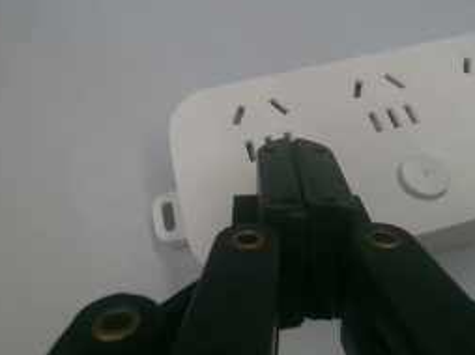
How wide is the round button at x=423, y=176, so I know how far to open the claw?
Answer:
About 15 mm.
what depth is the round button at x=423, y=176 at
Answer:
About 122 mm.
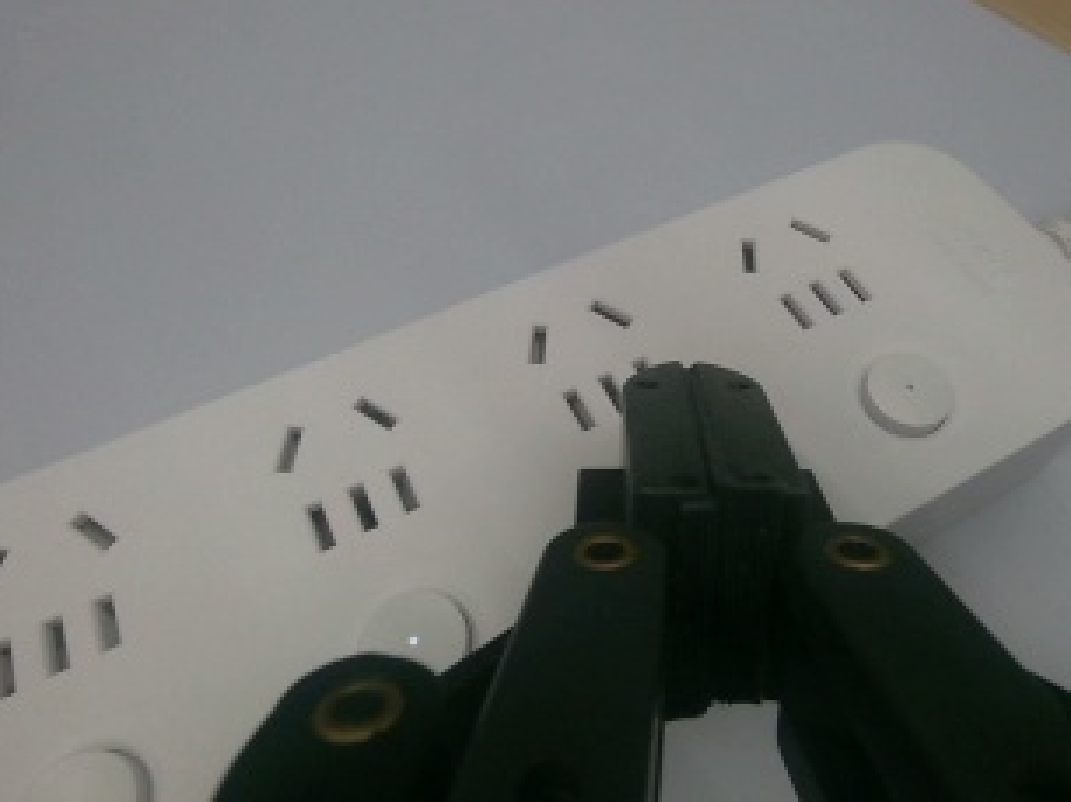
what depth is the power strip at x=320, y=523 at
Answer:
About 112 mm.
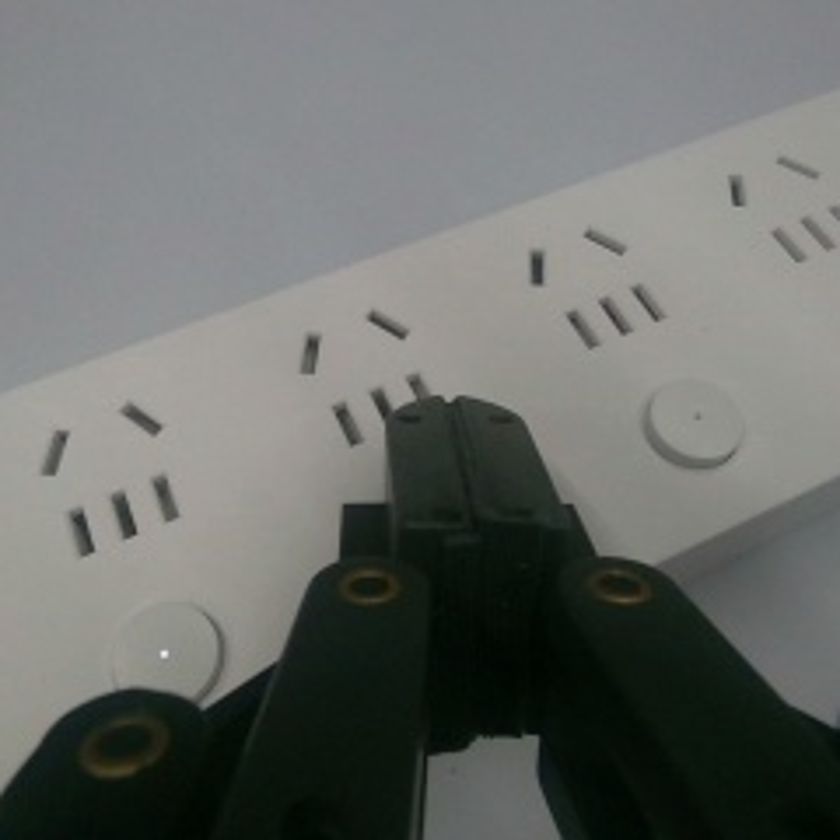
what depth is the round button at x=694, y=421 at
Answer:
About 116 mm.
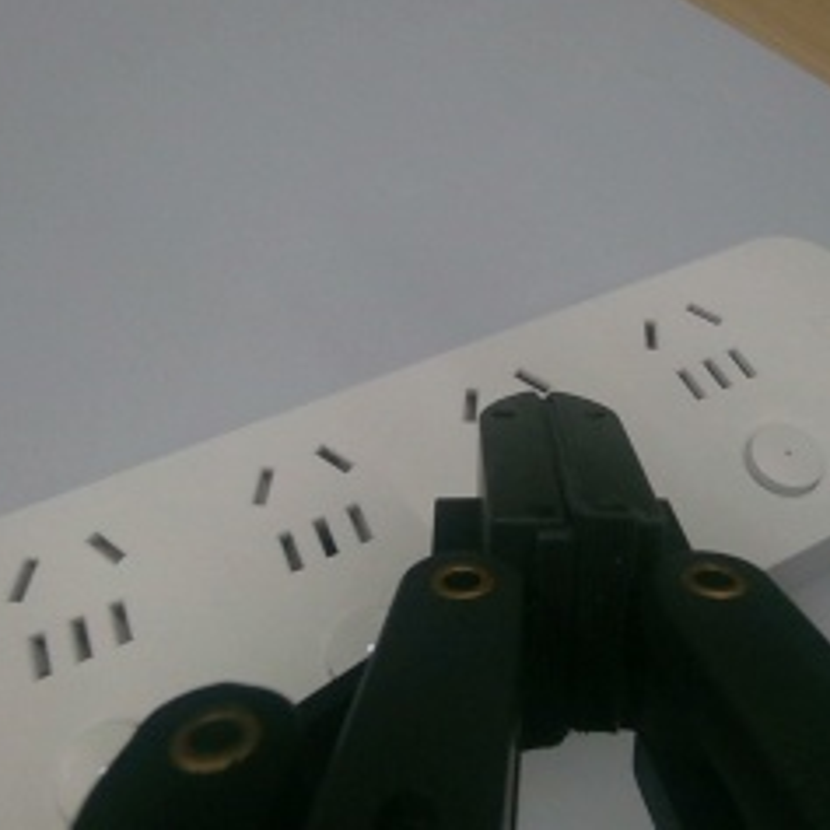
what depth is the power strip at x=208, y=572 at
Answer:
About 130 mm.
